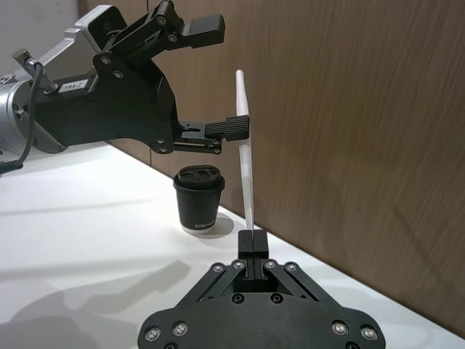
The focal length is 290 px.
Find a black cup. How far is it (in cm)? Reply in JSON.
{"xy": [198, 200], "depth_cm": 46.6}
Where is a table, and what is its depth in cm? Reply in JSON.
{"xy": [87, 218], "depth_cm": 52.0}
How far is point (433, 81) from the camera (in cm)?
31.1
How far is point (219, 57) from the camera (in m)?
0.508
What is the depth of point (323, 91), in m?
0.397
